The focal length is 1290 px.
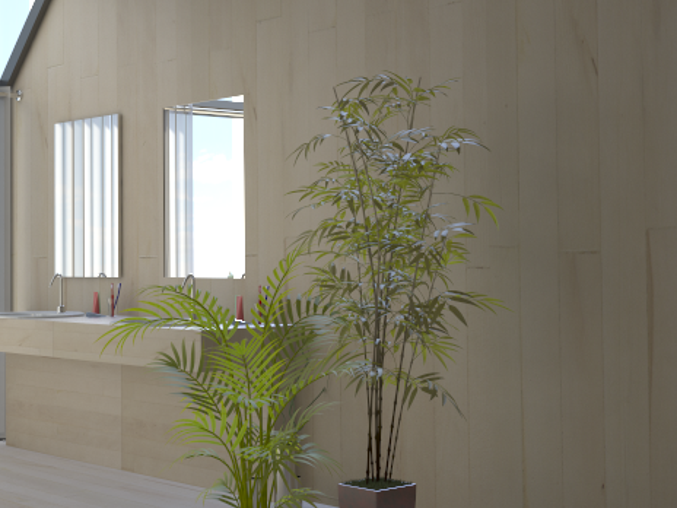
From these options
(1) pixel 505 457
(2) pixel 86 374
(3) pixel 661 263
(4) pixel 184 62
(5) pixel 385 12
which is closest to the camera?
(3) pixel 661 263

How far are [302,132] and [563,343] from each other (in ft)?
5.47

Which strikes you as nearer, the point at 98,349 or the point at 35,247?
the point at 98,349

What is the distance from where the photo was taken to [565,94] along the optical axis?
4.71 metres

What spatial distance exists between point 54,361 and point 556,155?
345 cm

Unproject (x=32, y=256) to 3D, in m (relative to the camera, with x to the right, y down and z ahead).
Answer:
(-1.79, 0.01, 7.51)

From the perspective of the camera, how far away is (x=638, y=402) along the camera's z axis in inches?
177

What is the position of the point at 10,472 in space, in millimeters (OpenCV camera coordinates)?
(-1666, 1107, 6549)

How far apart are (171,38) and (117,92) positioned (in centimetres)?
54

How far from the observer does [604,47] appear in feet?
15.0

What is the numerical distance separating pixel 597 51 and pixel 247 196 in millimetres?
2027

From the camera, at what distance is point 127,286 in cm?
679

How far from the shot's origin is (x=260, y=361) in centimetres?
404

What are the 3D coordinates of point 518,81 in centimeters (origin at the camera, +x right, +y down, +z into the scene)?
(68, -65, 487)

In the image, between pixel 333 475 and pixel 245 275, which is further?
pixel 245 275

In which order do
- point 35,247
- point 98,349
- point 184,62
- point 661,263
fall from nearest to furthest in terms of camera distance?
point 661,263 < point 98,349 < point 184,62 < point 35,247

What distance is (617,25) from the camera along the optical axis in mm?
4542

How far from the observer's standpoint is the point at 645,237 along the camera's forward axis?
447cm

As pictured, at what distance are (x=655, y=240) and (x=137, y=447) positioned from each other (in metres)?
3.09

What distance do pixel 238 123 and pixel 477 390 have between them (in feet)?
6.13

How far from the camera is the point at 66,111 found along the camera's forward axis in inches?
285

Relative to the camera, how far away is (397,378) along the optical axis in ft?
15.3

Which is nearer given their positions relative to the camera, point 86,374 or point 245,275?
point 245,275
